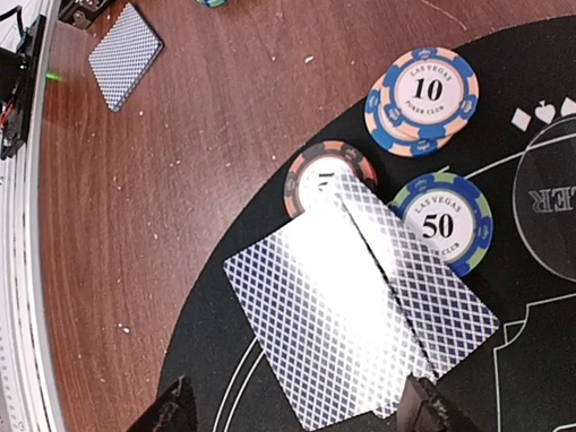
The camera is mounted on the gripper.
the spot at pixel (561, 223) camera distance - 4 inches.
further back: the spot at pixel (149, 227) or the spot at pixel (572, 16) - The spot at pixel (149, 227).
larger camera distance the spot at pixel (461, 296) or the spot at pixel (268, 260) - The spot at pixel (268, 260).
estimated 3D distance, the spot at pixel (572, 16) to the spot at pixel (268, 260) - 7 inches.
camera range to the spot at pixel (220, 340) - 7 inches.
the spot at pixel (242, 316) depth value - 7 inches.
